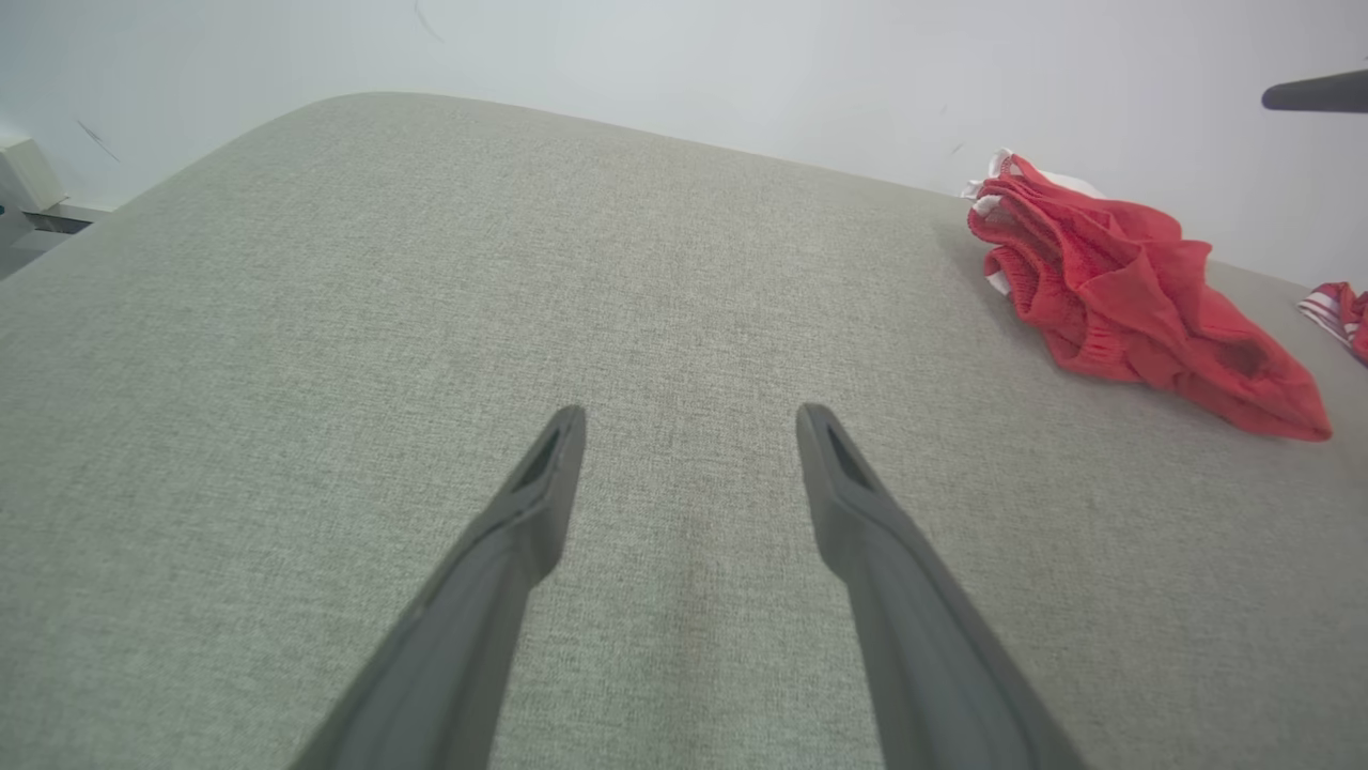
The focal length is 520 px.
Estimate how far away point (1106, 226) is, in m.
0.260
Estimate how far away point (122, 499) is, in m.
0.159
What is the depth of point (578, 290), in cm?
24.6
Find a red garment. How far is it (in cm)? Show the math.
Pixel: (1094, 258)
Endpoints: (1128, 381), (1183, 240)
Span in the image = sqrt((1183 - 1128)^2 + (381 - 240)^2) = 151 px
Physical span: about 7.6 cm
Distance = focal length * physical span / span in the image = 520 * 7.6 / 151 = 26.2 cm
